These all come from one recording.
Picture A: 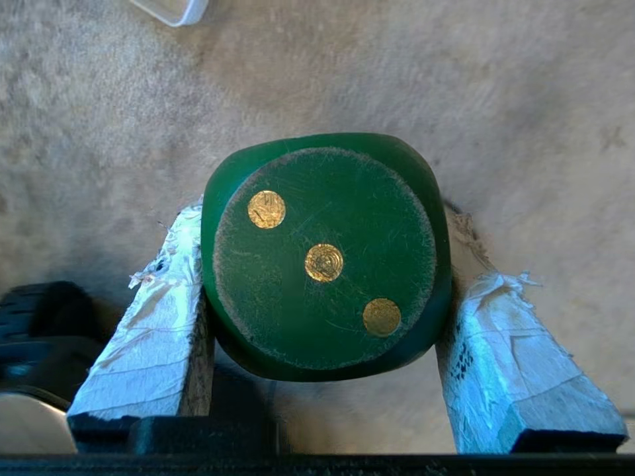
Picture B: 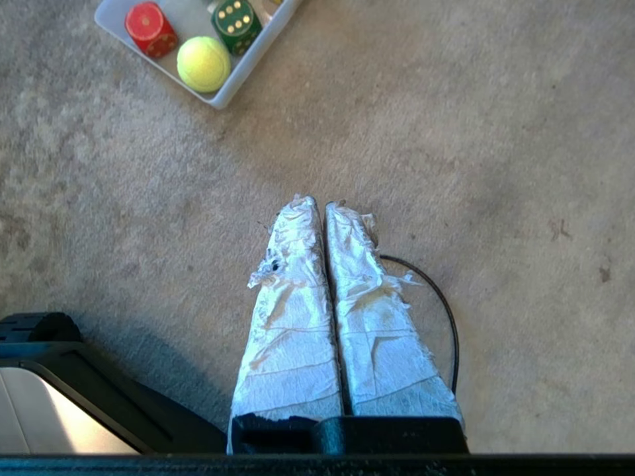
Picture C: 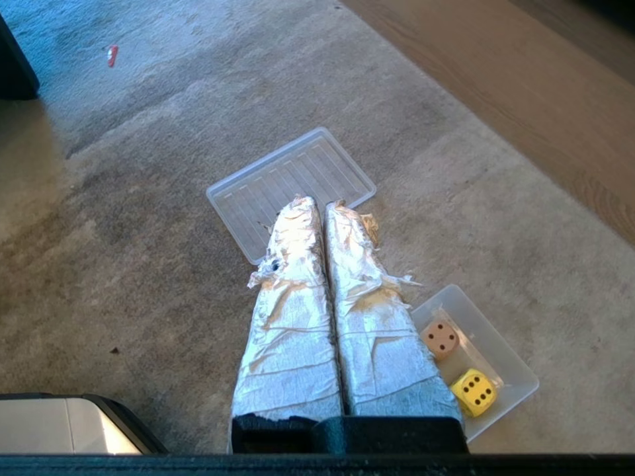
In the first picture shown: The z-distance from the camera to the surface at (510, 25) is 0.454 meters.
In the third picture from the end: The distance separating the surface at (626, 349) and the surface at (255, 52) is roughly 0.614 meters.
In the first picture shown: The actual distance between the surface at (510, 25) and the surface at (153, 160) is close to 0.414 meters.
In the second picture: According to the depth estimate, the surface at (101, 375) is 0.365 meters from the camera.
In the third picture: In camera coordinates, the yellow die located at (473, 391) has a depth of 0.609 meters.
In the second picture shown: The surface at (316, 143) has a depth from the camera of 0.566 meters.
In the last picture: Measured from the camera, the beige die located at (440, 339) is 0.638 meters away.
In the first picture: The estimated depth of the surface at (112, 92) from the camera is 0.456 meters.
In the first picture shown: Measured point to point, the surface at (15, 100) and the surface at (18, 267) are 0.212 meters apart.
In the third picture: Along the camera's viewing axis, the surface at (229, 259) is 0.739 meters out.
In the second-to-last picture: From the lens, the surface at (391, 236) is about 0.572 meters away.
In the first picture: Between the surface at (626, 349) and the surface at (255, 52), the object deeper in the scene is the surface at (626, 349).
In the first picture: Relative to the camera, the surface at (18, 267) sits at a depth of 0.518 meters.
